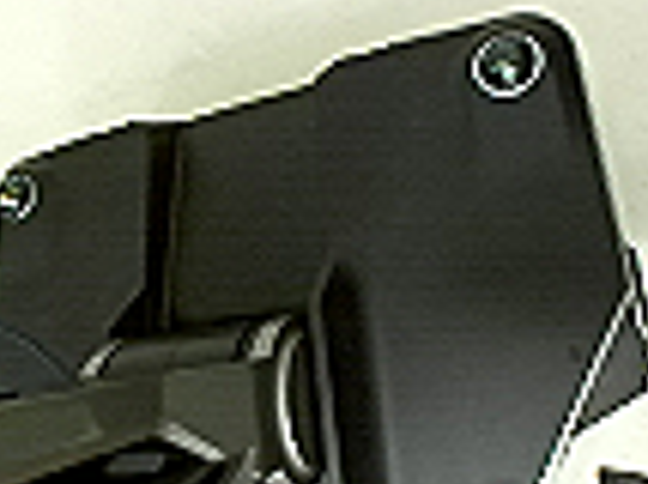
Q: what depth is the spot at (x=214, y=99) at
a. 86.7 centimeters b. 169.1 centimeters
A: a.
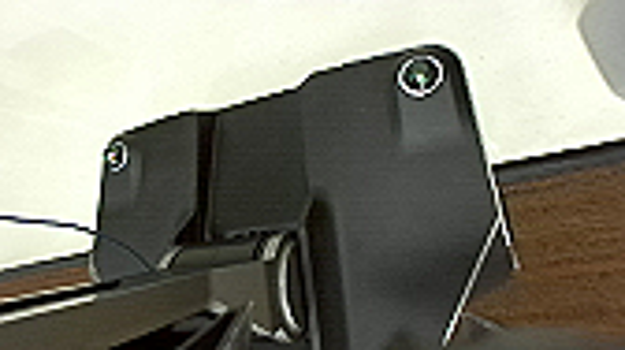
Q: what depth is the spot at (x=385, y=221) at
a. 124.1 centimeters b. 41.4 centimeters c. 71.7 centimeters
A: b.
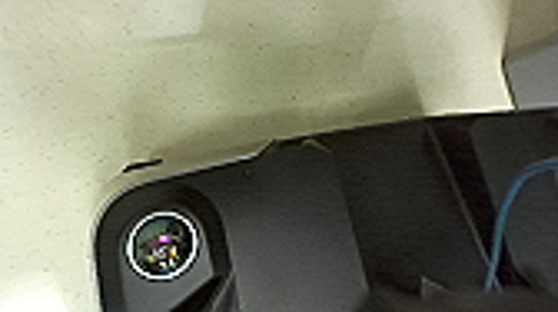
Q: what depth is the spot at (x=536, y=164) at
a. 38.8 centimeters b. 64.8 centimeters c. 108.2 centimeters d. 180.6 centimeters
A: a.
